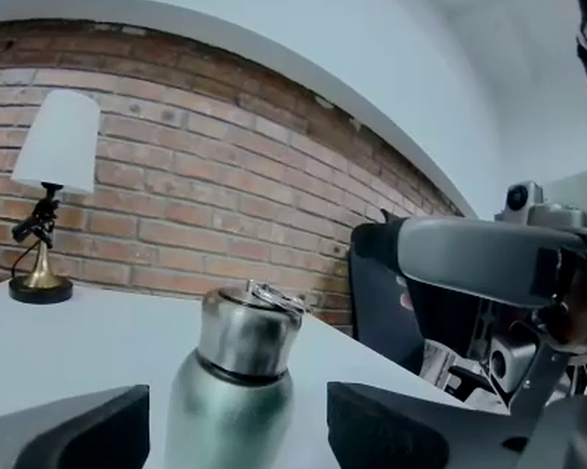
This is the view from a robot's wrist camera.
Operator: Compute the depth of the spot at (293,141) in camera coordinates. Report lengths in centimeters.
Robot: 68.7 cm or so.
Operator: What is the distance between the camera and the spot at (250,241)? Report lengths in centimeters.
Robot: Roughly 61.1 cm.
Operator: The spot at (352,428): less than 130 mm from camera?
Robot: Yes.
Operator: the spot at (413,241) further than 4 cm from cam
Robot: Yes.
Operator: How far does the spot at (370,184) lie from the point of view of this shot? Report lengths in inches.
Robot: That's 35.0 in.
